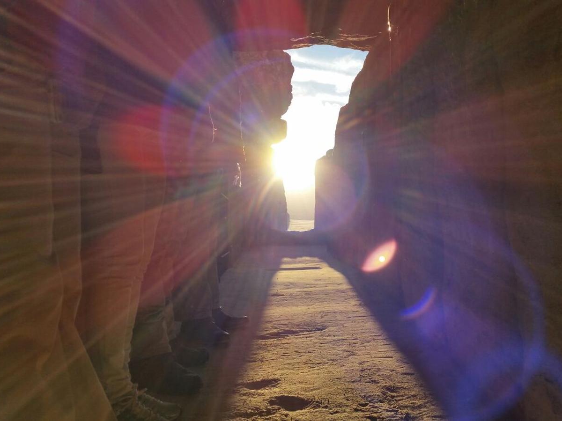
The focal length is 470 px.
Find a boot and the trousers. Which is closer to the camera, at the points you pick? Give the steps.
Boot: at (164, 375), depth ≈ 165.4 cm
Trousers: at (117, 247), depth ≈ 141.2 cm
Compare the depths: 141.2 < 165.4
Closer: trousers
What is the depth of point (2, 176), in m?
0.97
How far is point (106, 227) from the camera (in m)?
1.39
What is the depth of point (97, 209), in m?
1.38
